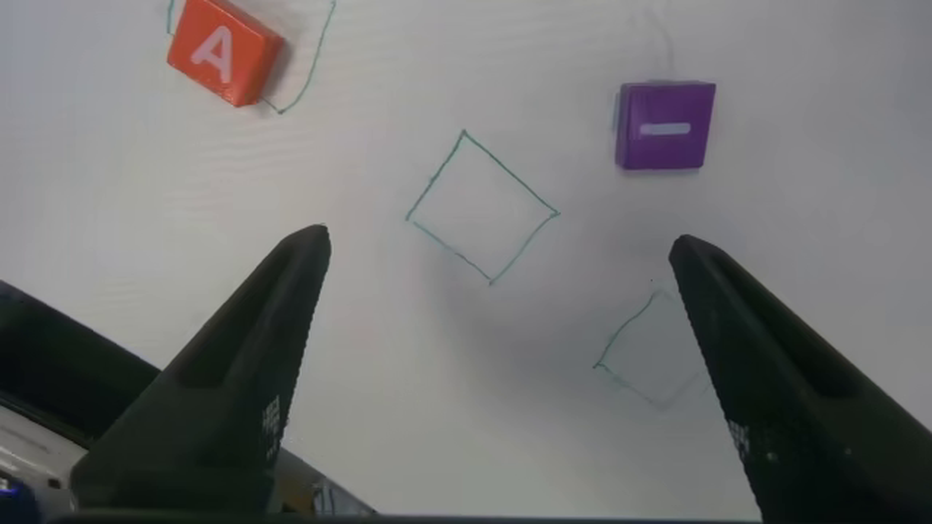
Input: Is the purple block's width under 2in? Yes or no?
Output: Yes.
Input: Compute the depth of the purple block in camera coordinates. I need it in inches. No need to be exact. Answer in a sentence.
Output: The distance between the lens and the purple block is 7in.
